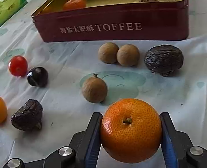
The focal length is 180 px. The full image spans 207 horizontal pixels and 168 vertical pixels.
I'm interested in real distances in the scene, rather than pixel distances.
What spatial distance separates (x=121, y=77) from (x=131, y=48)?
3.2 cm

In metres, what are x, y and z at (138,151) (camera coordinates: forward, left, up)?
(0.093, -0.018, -0.038)

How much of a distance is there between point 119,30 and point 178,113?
127 mm

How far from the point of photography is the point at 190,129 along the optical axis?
0.408 ft

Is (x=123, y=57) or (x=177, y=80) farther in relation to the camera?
(x=123, y=57)

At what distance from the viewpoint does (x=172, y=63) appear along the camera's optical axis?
14.8cm

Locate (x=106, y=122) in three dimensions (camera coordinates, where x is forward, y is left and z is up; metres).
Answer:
(0.104, -0.001, -0.023)

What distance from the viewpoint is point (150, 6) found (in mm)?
173

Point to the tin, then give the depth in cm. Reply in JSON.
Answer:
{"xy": [114, 26], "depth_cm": 21.2}

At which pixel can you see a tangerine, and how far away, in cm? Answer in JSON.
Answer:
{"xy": [131, 129], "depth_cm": 9.5}

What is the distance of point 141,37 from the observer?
210mm

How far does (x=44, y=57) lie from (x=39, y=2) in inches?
12.78

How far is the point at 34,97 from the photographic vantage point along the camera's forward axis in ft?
0.677

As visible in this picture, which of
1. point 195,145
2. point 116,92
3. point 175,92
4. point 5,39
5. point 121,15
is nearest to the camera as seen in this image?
point 195,145

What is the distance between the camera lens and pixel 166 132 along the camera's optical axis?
9.1 cm

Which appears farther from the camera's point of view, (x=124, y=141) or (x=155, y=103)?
(x=155, y=103)

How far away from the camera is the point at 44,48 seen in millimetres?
272

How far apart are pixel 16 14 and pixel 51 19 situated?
323 mm

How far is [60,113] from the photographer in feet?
0.585
